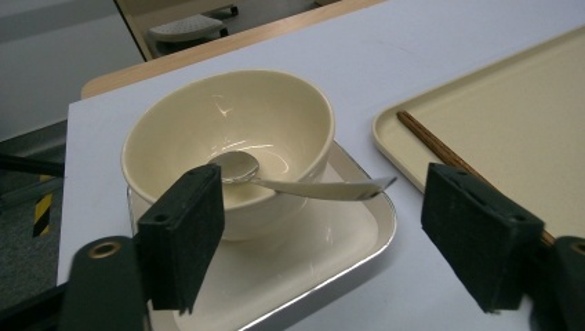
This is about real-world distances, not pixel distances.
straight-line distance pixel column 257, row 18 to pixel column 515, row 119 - 193 cm
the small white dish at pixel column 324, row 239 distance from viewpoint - 19 cm
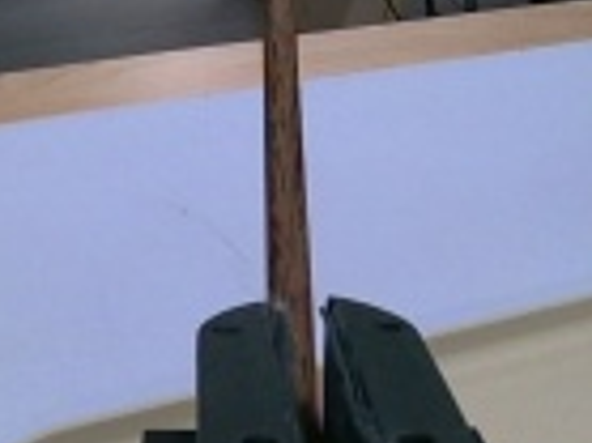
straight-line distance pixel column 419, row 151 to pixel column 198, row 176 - 11 cm
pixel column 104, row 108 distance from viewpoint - 46 cm
